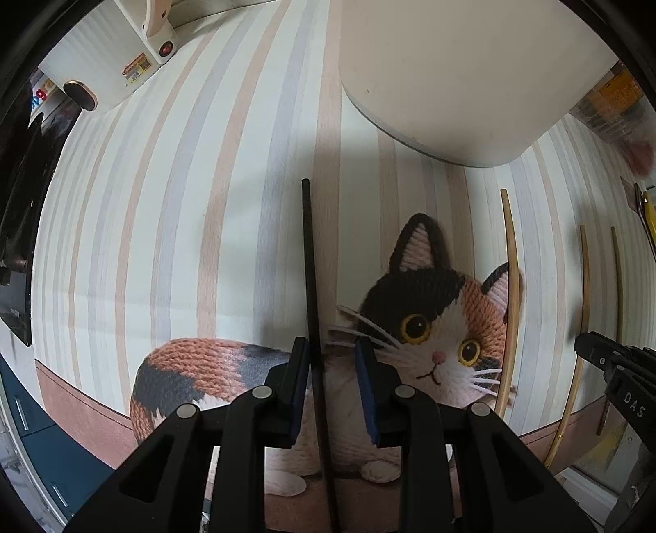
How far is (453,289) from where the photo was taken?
12.4 cm

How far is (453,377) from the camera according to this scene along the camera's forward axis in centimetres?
12.0

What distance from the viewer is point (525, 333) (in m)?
0.121

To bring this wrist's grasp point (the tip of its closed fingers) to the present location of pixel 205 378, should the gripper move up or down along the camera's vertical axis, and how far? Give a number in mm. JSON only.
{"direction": "down", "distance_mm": 22}

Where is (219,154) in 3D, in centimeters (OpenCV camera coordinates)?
(-6.9, -7.7, 13.3)

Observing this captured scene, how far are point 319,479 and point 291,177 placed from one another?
0.177 metres

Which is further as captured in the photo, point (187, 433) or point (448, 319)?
point (448, 319)

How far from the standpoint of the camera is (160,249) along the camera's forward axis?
12.8cm

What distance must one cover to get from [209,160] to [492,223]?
0.180 m

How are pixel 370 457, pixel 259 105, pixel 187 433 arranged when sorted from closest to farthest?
pixel 187 433, pixel 370 457, pixel 259 105

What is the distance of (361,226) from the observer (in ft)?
0.421

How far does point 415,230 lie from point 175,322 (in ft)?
0.473

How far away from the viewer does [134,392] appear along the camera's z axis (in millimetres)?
119

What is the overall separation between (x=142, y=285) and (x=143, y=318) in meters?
0.021

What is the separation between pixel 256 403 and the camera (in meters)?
0.071

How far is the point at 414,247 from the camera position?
127 millimetres

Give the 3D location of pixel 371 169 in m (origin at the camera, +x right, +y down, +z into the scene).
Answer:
(0.024, -0.061, 0.131)

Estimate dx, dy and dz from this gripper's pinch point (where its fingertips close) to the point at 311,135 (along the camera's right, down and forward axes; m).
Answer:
(-0.010, -0.120, 0.003)

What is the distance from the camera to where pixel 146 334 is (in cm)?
12.3

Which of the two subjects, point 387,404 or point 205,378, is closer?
point 387,404

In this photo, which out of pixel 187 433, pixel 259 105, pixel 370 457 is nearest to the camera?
pixel 187 433

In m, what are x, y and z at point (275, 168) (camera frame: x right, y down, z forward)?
(-0.031, -0.062, 0.131)

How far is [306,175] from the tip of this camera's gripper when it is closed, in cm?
9.2

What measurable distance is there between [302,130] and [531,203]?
6.41 inches

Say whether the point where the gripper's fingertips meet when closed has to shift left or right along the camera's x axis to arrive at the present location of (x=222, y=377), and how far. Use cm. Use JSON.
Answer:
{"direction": "left", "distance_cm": 5.8}

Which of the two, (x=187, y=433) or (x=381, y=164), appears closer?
(x=187, y=433)

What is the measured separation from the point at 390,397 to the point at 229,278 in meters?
0.098
